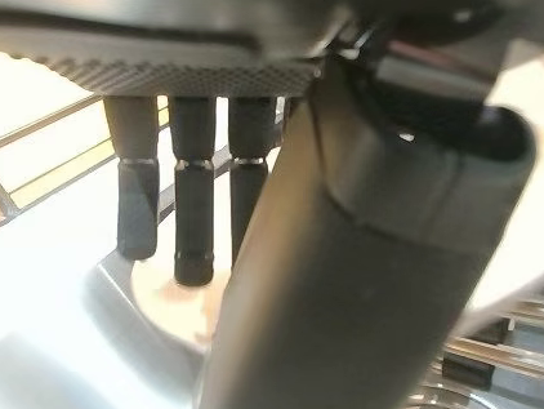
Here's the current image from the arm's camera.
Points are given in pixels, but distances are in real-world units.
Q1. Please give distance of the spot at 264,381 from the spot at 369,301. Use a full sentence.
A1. Going straight from the spot at 264,381 to the spot at 369,301 covers 2.8 cm.

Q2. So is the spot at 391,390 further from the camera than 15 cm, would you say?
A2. no

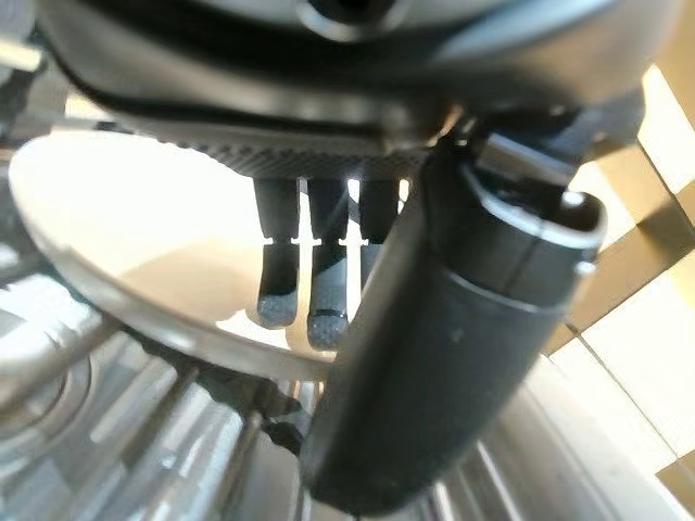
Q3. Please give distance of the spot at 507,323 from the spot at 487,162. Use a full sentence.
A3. Going straight from the spot at 507,323 to the spot at 487,162 covers 2.9 cm.

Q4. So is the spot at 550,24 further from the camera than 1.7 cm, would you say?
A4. yes

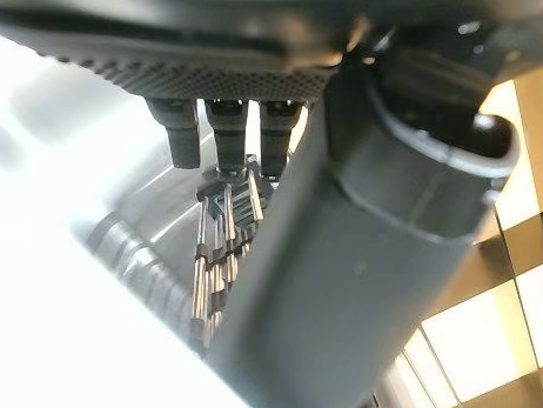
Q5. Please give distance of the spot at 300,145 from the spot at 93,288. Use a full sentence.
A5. Going straight from the spot at 300,145 to the spot at 93,288 covers 6.5 cm.

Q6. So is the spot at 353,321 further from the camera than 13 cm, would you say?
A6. no

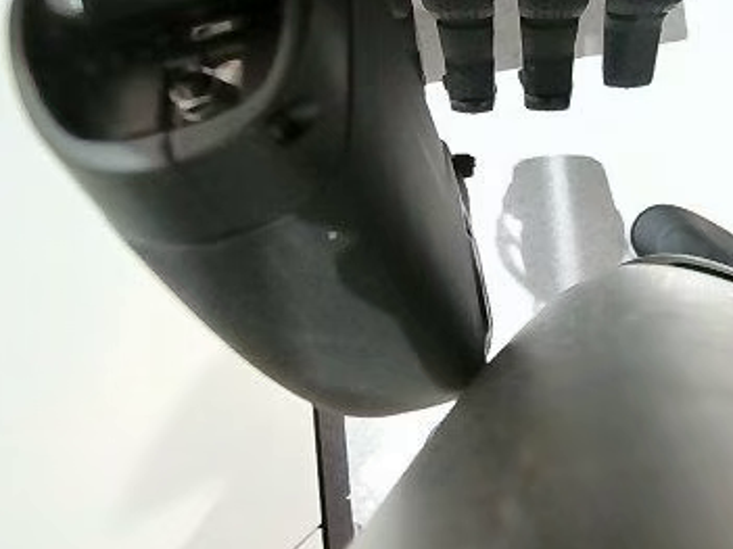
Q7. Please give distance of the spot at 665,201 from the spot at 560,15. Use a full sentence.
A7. Going straight from the spot at 665,201 to the spot at 560,15 covers 51.5 cm.

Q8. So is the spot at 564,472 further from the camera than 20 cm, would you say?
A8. no

